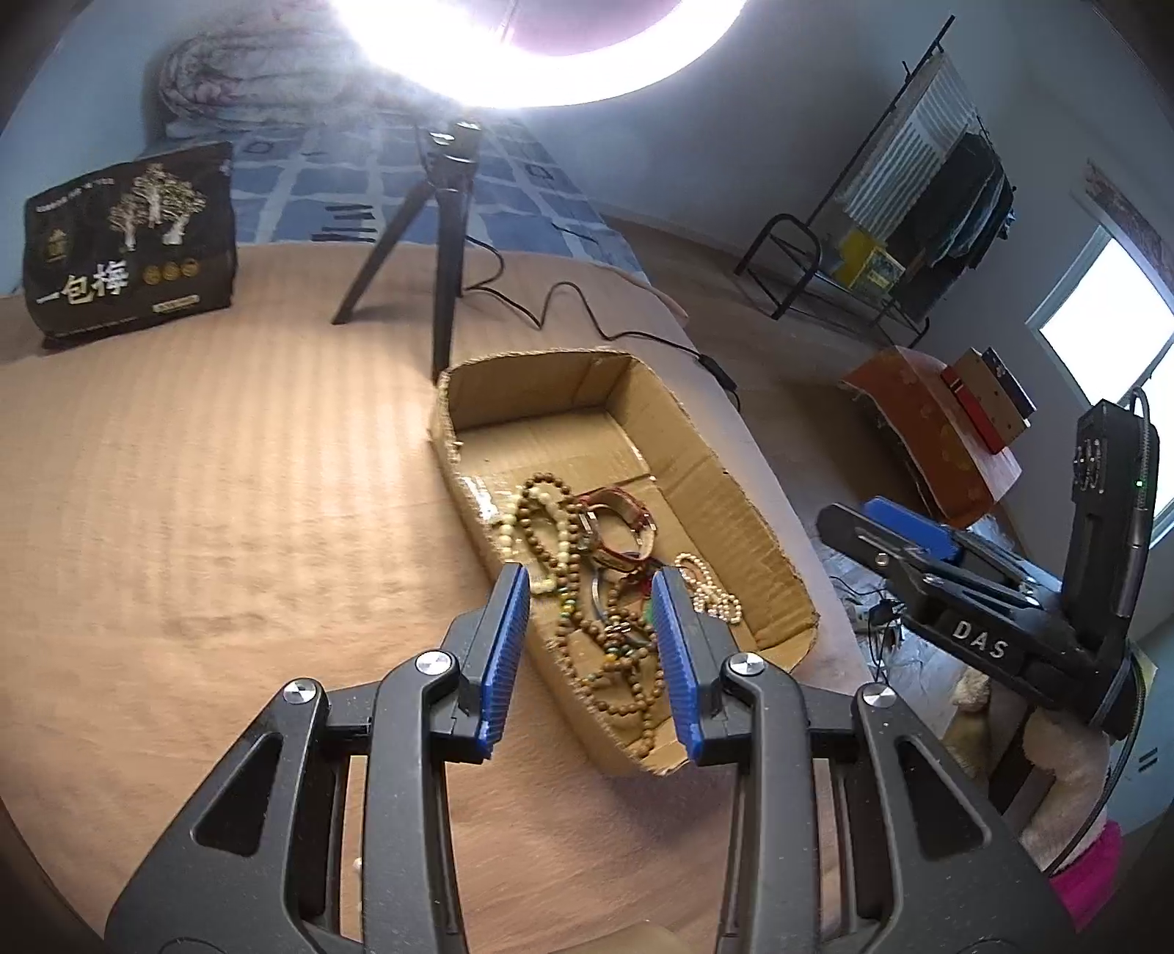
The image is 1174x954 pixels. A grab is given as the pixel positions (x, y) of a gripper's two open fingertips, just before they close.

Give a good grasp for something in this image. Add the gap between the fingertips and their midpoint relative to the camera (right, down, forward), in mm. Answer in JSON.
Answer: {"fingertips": [[594, 476], [600, 586]], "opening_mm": 88, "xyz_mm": [5, 43, 301]}

